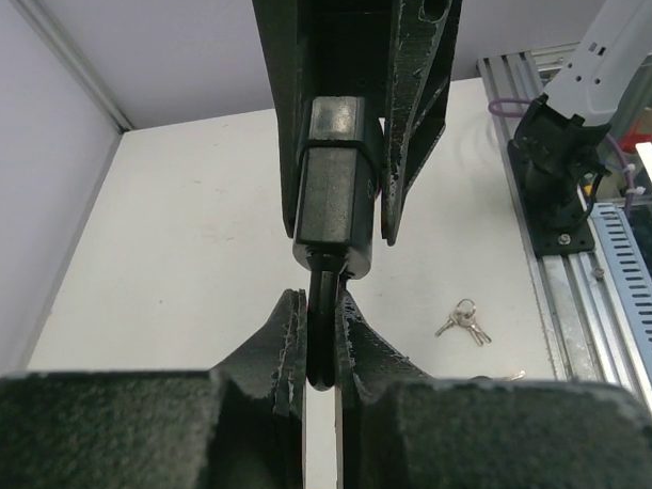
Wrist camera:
[INFO] distance camera to pixel (92, 312): 630 millimetres.
[INFO] depth of pixel (177, 224): 687 millimetres.
[INFO] depth to pixel (187, 33): 728 millimetres.
[INFO] nearest pick (pixel (293, 471), pixel (401, 240)): Pixel (293, 471).
[INFO] farther from camera (pixel (174, 47) vs pixel (318, 153)): Pixel (174, 47).
